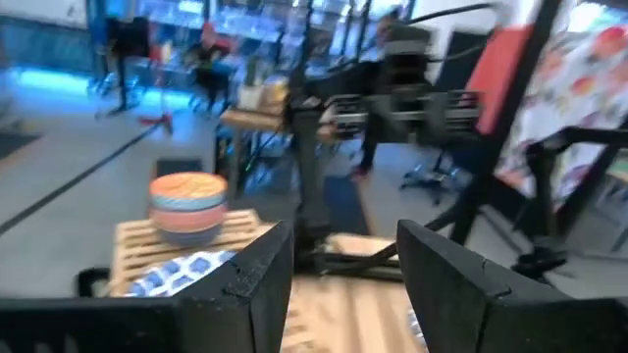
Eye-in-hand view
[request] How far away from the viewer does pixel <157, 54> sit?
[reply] Approximately 15.0 ft.
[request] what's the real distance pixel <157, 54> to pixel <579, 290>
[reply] Approximately 18.4 ft.
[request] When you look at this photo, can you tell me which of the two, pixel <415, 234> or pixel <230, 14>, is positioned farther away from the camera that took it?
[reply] Pixel <230, 14>.
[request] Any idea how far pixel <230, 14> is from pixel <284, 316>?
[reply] Approximately 16.7 ft.
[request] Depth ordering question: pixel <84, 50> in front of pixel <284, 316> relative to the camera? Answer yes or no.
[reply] No.
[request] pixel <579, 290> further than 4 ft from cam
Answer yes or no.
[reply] Yes.
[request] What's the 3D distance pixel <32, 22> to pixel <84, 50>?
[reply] Approximately 2.2 ft.
